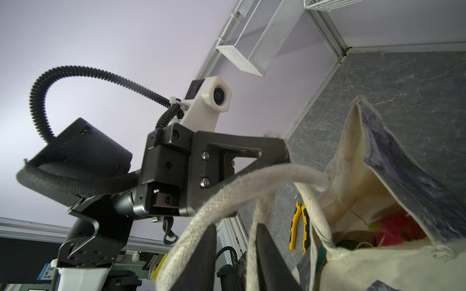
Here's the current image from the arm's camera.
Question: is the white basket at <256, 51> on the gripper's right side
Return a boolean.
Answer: true

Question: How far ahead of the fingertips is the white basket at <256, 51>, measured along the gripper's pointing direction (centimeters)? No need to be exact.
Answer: 35 cm

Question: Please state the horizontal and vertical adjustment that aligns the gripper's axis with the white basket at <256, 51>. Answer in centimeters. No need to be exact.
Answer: 5 cm right, 9 cm up

